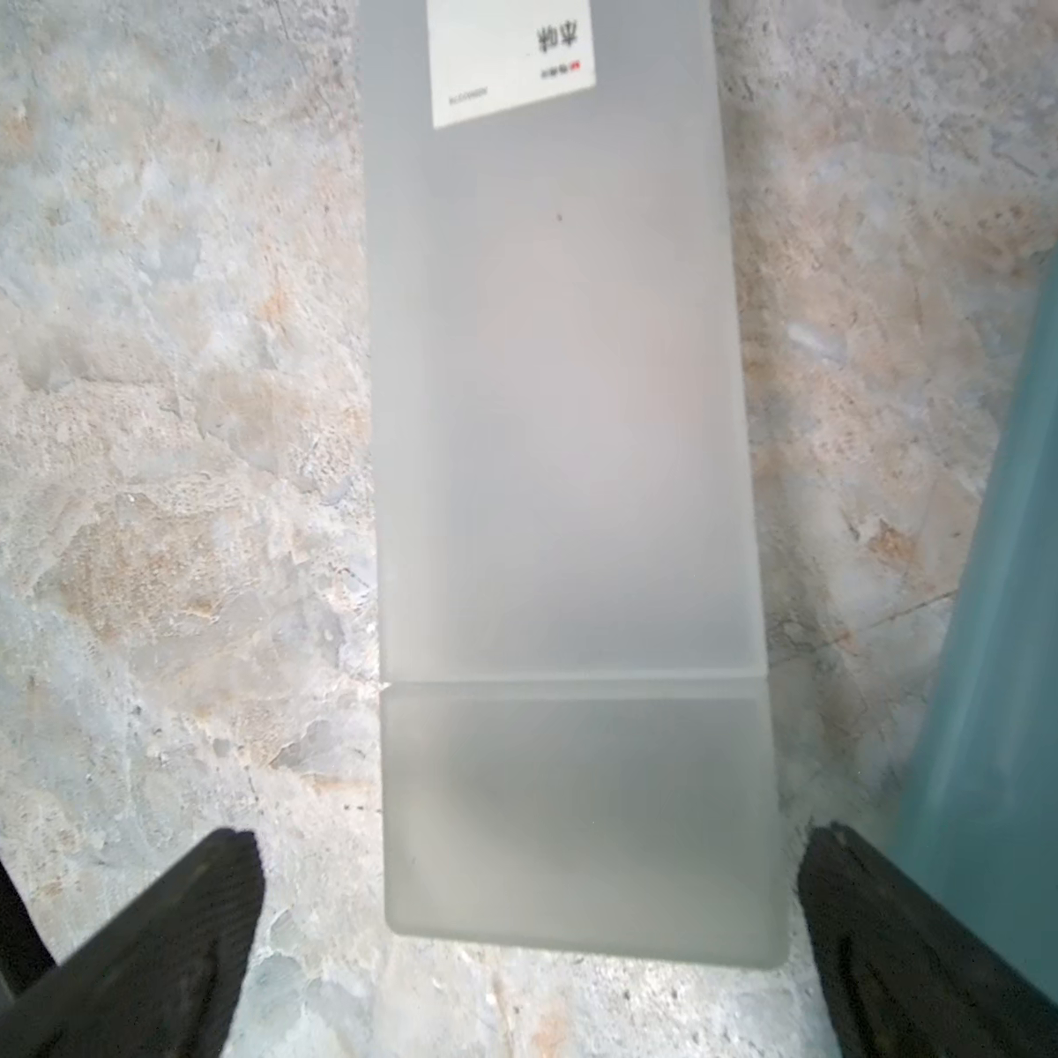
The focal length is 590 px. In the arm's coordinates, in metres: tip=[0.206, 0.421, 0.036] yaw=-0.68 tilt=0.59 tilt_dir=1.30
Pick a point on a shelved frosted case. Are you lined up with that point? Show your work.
Shelved frosted case: at (578, 755)
Spot straight below the gripper: (549, 807)
Error right in the image: about 0.006 m
Error up in the image: about 0.010 m
Image right, in the arm's axes = (cos(yaw), sin(yaw)) = (cos(-0.68), sin(-0.68)) = (0.778, -0.629)
Image up, in the arm's axes = (-sin(yaw), cos(yaw)) = (0.629, 0.778)
Move = error right * image right + error up * image up = 0.006 * (0.778, -0.629) + 0.010 * (0.629, 0.778) = (0.011, 0.004) m
Goal = tip + move = (0.206, 0.421) + (0.011, 0.004) = (0.217, 0.425) m
Distance to move = sqrt(0.011^2 + 0.004^2) = 0.012 m
Lined up (within 0.02 m)? 0.012 < 0.02, so yes
